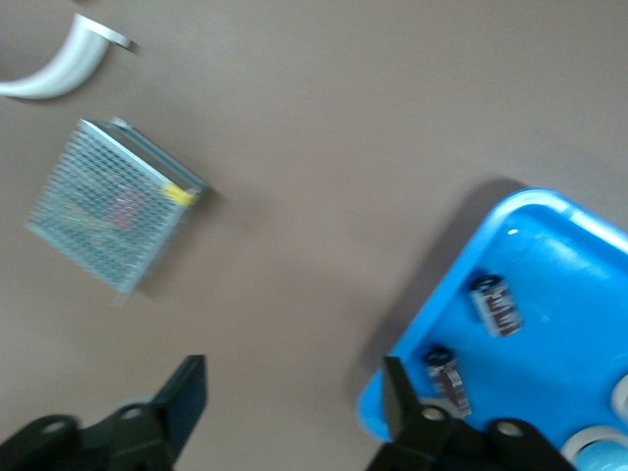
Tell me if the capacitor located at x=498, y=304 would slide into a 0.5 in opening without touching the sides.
no
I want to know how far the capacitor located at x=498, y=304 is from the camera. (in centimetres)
31.1
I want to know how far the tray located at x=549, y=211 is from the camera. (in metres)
0.292
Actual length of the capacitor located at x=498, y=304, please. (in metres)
0.053
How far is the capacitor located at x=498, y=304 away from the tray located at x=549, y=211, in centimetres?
8.4
